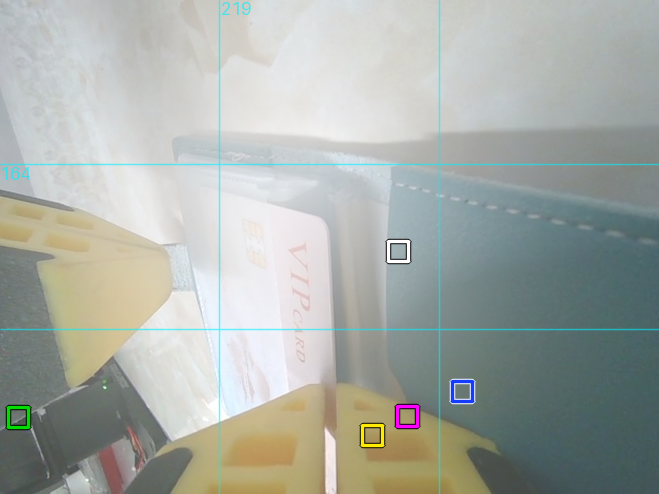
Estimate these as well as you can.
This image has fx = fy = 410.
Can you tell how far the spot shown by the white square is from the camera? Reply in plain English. Depth: 0.075 m.
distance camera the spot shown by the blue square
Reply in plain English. The depth is 0.070 m.
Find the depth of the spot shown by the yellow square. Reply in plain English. 0.070 m from the camera.
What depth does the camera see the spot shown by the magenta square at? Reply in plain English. About 0.074 m from the camera.
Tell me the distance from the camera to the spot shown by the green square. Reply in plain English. It's about 0.099 m away.
